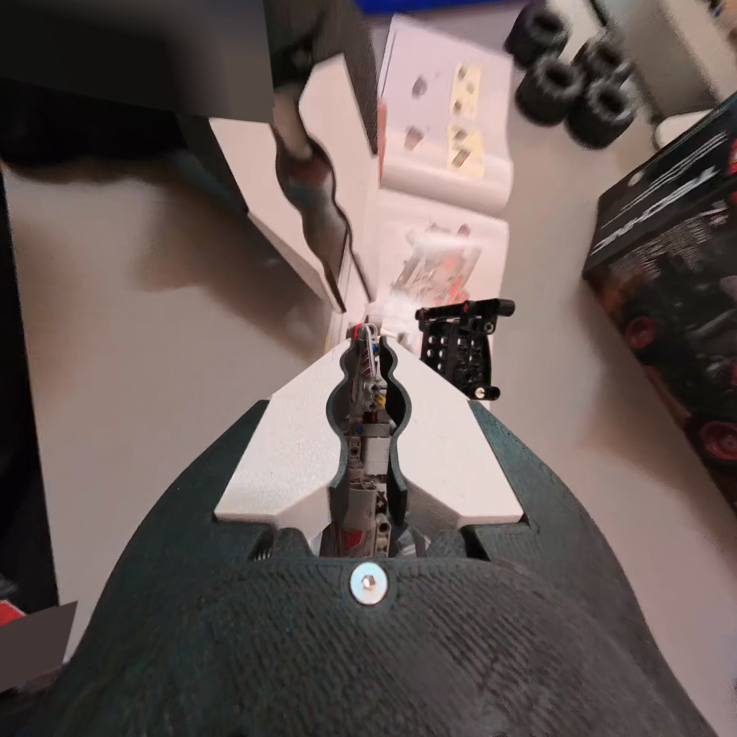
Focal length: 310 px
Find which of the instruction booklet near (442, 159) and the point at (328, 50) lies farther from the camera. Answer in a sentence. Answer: Looking at the instruction booklet near (442, 159) and the point at (328, 50), the one further back is the instruction booklet near (442, 159).
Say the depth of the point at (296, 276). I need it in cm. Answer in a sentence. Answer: From the lens, the point at (296, 276) is about 23 cm away.
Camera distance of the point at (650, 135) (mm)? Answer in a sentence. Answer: Looking through the camera, the point at (650, 135) is about 327 mm away.
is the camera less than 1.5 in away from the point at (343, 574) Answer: no
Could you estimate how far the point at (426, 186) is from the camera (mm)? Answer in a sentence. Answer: The point at (426, 186) lies at roughly 256 mm from the camera.
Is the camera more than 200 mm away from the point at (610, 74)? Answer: yes
